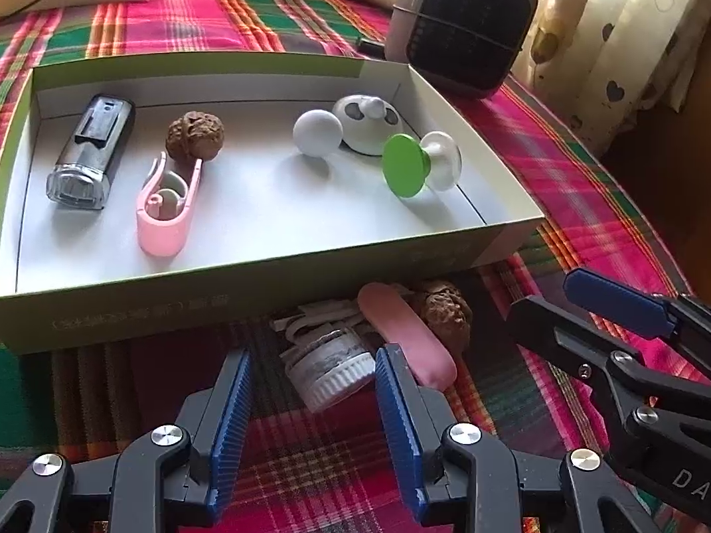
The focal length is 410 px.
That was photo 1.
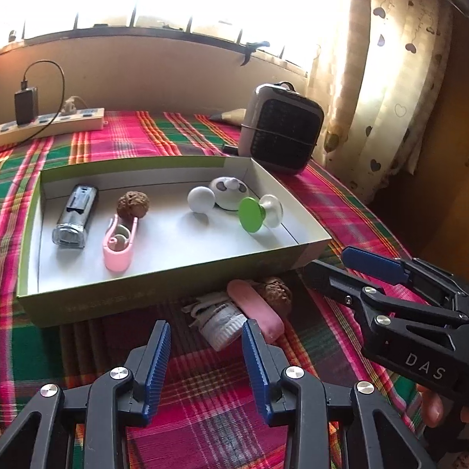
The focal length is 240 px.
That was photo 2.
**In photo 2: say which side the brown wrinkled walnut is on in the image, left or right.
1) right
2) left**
2

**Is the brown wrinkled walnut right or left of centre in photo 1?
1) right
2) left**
2

